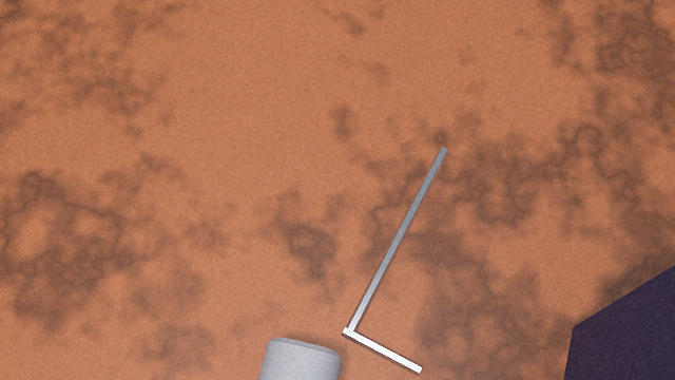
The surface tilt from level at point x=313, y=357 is 4°.
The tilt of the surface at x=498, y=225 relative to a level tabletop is 0°.
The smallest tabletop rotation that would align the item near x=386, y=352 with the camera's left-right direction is 62°.
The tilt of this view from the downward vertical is 20°.
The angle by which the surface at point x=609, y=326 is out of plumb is 0°.
